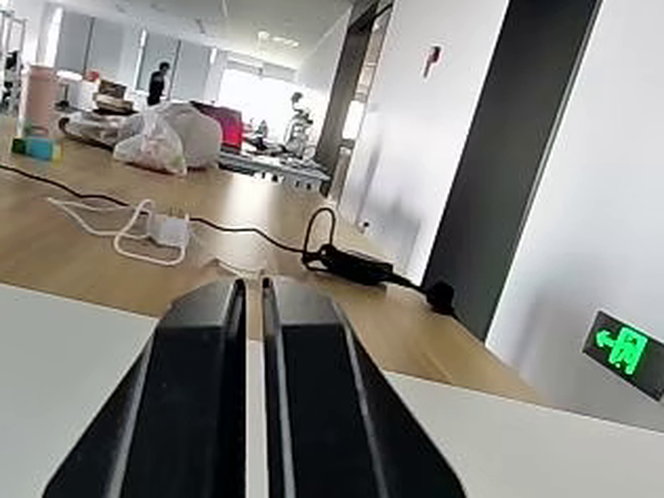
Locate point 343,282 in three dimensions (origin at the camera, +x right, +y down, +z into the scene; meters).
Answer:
(0.014, 0.045, 0.854)

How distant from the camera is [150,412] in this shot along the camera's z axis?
0.064m

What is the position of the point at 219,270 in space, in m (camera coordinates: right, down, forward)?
(-0.133, 0.025, 0.743)

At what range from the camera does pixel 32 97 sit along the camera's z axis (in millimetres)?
1308

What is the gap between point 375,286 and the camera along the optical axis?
0.881 meters

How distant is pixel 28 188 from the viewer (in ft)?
2.922

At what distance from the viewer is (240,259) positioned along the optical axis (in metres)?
0.829

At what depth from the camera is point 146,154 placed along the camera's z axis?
1.509 meters

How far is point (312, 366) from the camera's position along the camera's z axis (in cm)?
6.9

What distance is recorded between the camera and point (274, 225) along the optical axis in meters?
1.125

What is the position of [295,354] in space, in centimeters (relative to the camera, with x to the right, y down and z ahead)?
(-0.4, 1.2, 7.1)

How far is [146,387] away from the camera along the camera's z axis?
6.6 cm
